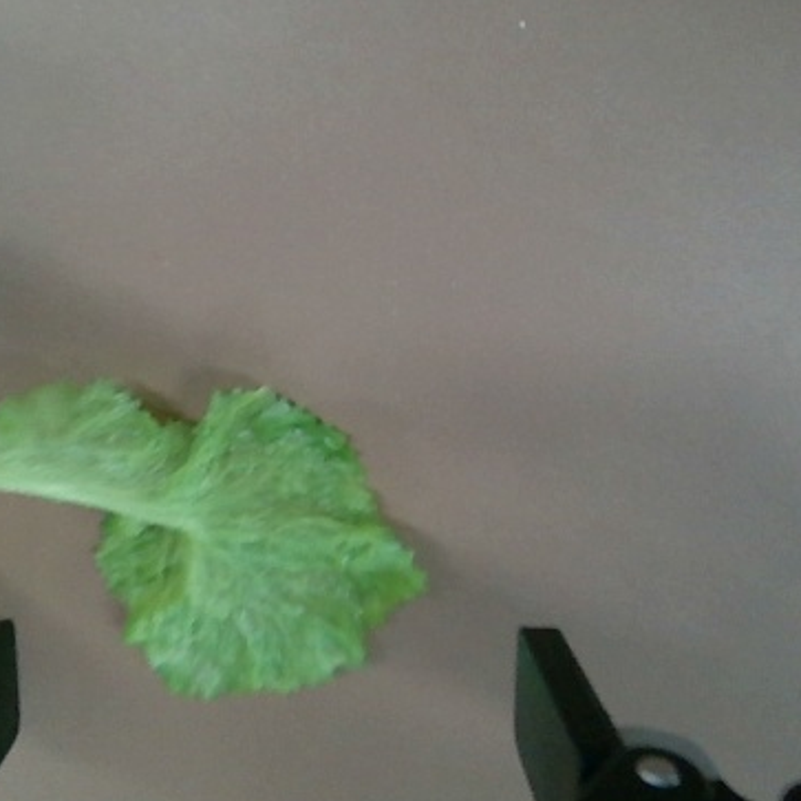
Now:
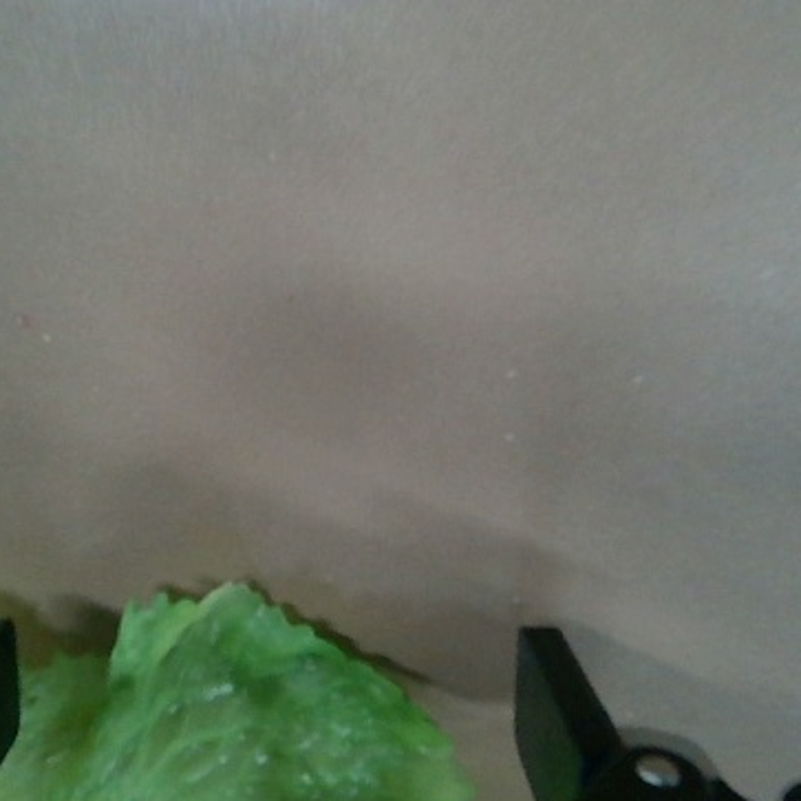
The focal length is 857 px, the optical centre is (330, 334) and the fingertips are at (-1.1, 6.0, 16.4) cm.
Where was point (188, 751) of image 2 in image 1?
[234, 471]
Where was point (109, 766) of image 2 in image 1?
[201, 470]
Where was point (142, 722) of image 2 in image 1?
[215, 452]
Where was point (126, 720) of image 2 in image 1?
[210, 448]
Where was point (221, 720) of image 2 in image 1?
[251, 457]
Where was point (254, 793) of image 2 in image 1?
[264, 494]
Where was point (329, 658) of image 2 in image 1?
[307, 426]
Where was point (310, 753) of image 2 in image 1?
[292, 477]
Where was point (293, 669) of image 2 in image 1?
[288, 434]
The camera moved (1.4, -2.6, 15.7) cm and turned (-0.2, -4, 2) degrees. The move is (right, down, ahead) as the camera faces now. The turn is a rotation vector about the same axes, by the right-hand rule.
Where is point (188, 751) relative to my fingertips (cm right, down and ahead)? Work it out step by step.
Match in image 1: (234, 471)
Lens distortion: small
Without the rotation = (234, 471) rotated by (0.2, 4, -2) degrees = (299, 469)
Parallax in y = 469 - 751 = -282 px
Pixels from centre = 469 - 334 = 135 px
Depth = (focal length * move down - pixels from centre * move ahead) / parallax = (857 * (-2.6) - 135 * 15.7) / (-282) = (-2228.2 - 2119.5) / (-282) = -4347.7 / (-282) = 15.4 cm
Right of the camera = (x - centre x) * depth / focal length = (188 - 330) * 15.4 / 857 = -2.6 cm
Down from the camera = (y - centre y) * depth / focal length = (751 - 334) * 15.4 / 857 = 7.5 cm
From the fingertips = (right, down, depth) - fingertips = (-2.6, 7.5, 15.4) - (-1.1, 6.0, 16.4) = (-1.5, 1.5, -1.0) cm
Would the fingertips close on that exact spot? maybe
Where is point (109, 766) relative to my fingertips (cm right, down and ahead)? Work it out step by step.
Match in image 1: (201, 470)
Lens distortion: small
Without the rotation = (201, 470) rotated by (0.2, 4, -2) degrees = (266, 469)
Parallax in y = 469 - 766 = -297 px
Pixels from centre = 469 - 334 = 135 px
Depth = (focal length * move down - pixels from centre * move ahead) / parallax = (857 * (-2.6) - 135 * 15.7) / (-297) = (-2228.2 - 2119.5) / (-297) = -4347.7 / (-297) = 14.6 cm
Right of the camera = (x - centre x) * depth / focal length = (109 - 330) * 14.6 / 857 = -3.8 cm
Down from the camera = (y - centre y) * depth / focal length = (766 - 334) * 14.6 / 857 = 7.4 cm
From the fingertips = (right, down, depth) - fingertips = (-3.8, 7.4, 14.6) - (-1.1, 6.0, 16.4) = (-2.7, 1.4, -1.8) cm
Would the fingertips close on that exact spot? maybe
